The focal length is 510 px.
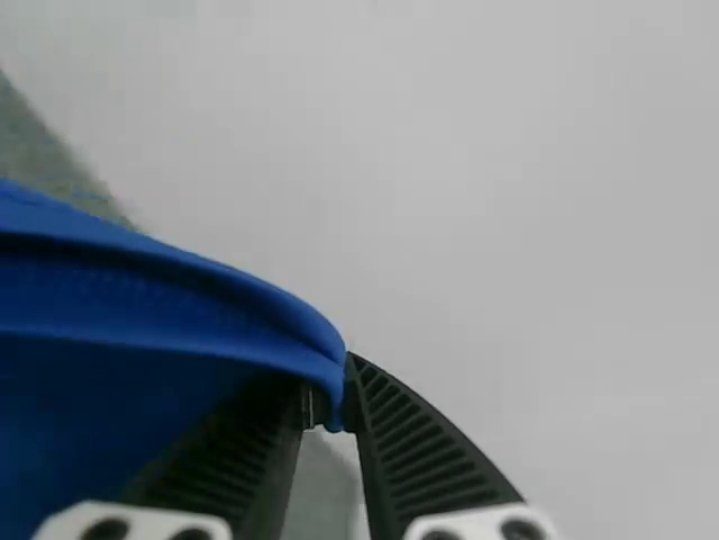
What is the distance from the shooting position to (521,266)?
0.509 m

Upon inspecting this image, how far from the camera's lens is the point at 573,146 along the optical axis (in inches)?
17.93

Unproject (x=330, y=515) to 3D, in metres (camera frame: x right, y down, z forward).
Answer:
(-0.050, 0.309, 0.642)

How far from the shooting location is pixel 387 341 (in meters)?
0.571

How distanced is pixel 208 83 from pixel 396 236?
0.217 metres

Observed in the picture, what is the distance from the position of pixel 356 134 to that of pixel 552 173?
18.2 centimetres

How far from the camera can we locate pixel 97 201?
48.6 cm

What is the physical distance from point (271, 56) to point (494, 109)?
0.641ft

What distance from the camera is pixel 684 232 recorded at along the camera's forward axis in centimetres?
48.5

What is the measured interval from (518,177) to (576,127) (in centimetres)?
6.3

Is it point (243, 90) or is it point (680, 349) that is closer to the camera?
point (243, 90)

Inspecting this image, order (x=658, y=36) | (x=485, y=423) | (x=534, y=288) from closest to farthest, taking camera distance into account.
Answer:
(x=658, y=36) → (x=534, y=288) → (x=485, y=423)

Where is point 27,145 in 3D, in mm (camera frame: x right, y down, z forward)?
(-296, -108, 438)

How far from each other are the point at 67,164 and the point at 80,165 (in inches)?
0.40

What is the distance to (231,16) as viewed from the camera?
40.9cm

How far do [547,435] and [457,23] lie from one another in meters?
0.483

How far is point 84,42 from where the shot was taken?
42.2 cm

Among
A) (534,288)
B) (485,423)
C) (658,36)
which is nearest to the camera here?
(658,36)

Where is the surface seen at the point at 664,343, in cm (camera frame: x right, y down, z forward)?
(31.2, 7.8, 54.1)

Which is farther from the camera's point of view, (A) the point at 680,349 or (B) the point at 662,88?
(A) the point at 680,349

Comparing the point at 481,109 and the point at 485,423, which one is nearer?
the point at 481,109

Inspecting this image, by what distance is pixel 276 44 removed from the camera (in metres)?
0.419

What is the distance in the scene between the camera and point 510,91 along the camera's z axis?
0.435 meters
